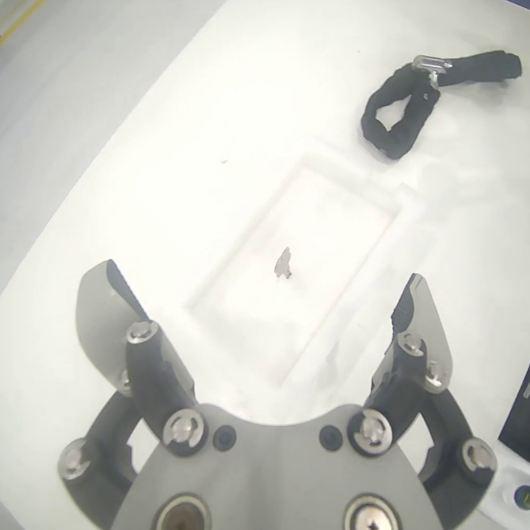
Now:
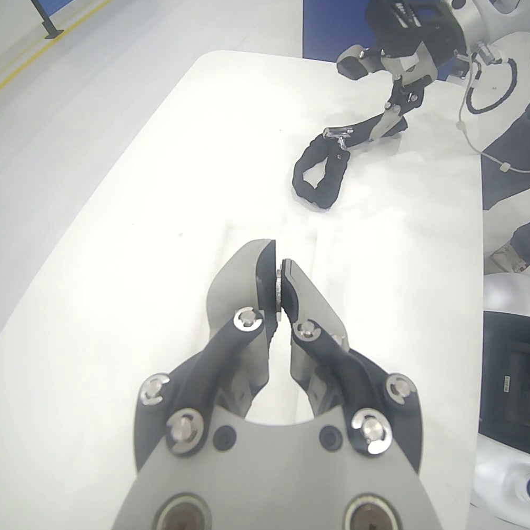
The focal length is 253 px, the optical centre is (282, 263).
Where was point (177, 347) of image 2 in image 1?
[204, 279]
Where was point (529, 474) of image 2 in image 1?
[522, 481]
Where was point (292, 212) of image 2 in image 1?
[353, 156]
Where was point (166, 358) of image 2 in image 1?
[192, 287]
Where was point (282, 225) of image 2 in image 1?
[339, 169]
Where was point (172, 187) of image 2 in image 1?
[223, 104]
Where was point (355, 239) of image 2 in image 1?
[421, 202]
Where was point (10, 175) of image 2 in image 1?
[68, 76]
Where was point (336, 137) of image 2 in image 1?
[428, 70]
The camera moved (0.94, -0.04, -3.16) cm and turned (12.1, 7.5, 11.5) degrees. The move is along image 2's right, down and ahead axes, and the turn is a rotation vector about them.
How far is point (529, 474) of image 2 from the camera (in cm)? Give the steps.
In image 1: (522, 481)
Lens distortion: too large to triangulate
Depth by eye ≈ 44.4 cm
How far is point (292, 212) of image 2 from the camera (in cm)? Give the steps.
In image 1: (353, 156)
Lens distortion: small
With the camera's turn undone = (353, 156) rotated by (-12.1, -7.5, -11.5) degrees = (300, 208)
Disparity in x = 300 - 292 = 8 px, too small to triangulate
Depth by eye ≈ 37.9 cm
